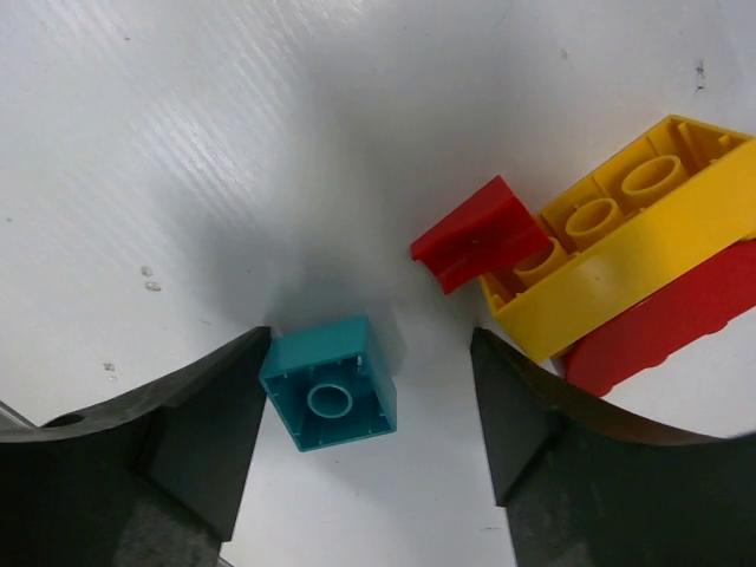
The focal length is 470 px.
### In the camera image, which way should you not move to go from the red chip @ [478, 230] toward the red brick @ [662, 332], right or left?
Left

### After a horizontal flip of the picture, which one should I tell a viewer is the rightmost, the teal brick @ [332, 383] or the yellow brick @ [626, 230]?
The teal brick

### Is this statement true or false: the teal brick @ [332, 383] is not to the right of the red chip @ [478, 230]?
True

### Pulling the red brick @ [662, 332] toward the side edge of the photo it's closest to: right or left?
Right

